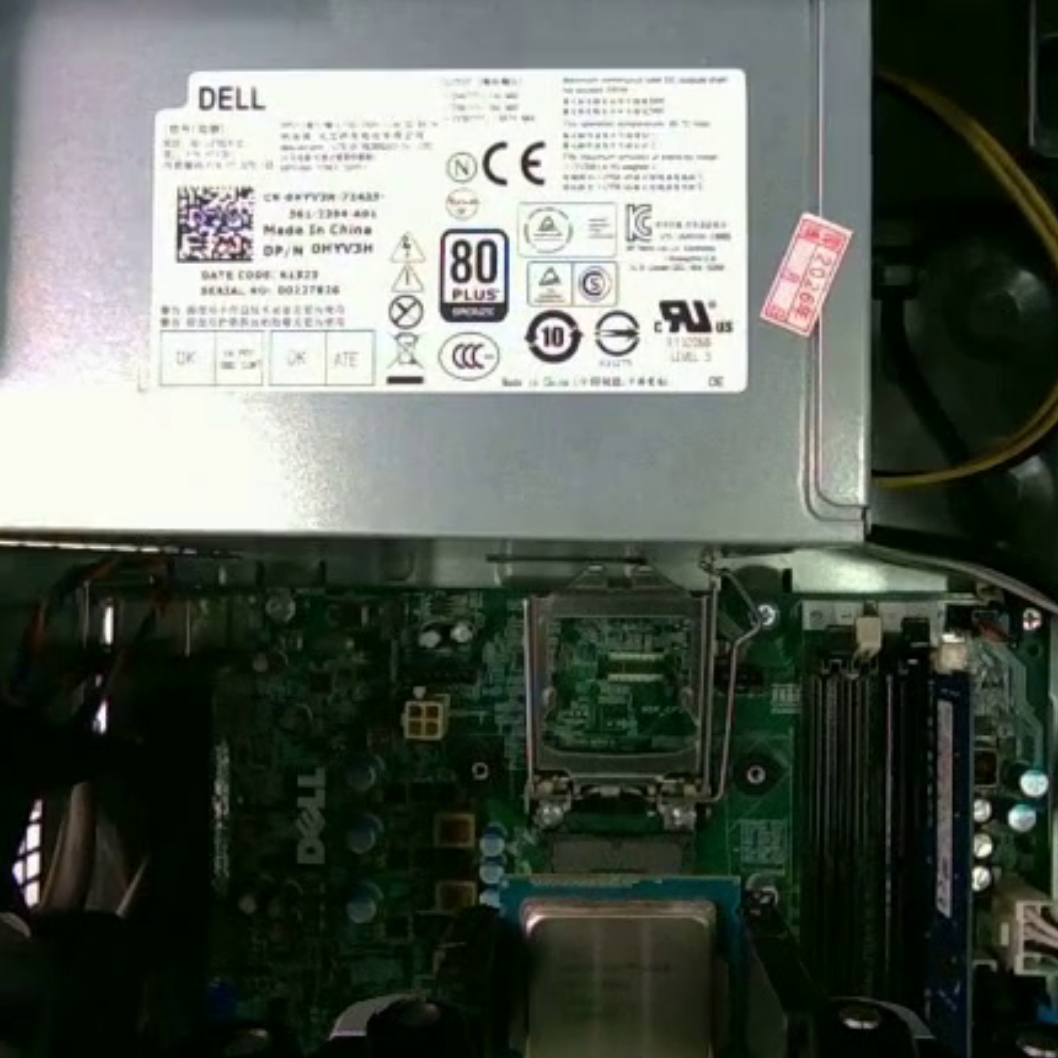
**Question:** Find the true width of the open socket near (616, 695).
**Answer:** 4.9 cm

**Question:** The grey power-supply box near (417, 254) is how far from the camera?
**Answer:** 12.6 cm

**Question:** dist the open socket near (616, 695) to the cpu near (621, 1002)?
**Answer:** 12.3 cm

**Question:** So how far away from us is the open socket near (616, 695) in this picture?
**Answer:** 26.5 cm

